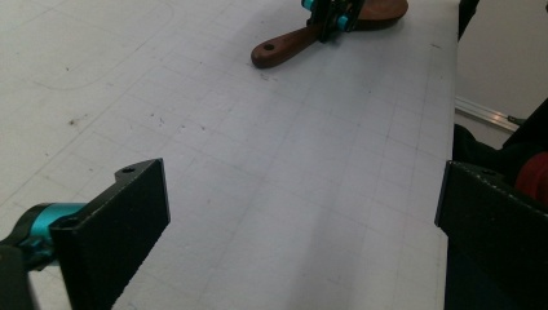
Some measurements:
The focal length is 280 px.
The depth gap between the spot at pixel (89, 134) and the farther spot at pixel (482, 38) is 70 cm.
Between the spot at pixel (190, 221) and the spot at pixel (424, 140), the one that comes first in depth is the spot at pixel (190, 221).
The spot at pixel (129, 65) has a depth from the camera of 23 cm.
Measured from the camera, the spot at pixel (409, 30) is 31 cm away.
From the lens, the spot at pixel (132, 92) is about 21 cm away.
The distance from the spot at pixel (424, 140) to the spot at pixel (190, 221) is 19 cm.
